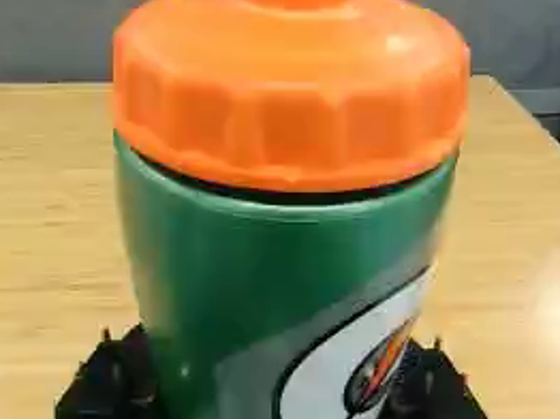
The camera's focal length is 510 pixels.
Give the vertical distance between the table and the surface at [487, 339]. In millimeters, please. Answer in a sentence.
Measured up from the table, the surface at [487, 339] is at 0 mm.
